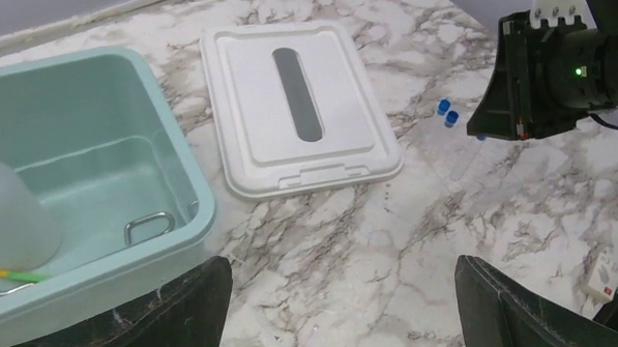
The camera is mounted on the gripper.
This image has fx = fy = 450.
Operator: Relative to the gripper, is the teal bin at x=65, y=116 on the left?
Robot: yes
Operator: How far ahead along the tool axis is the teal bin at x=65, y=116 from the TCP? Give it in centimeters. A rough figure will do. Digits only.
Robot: 25
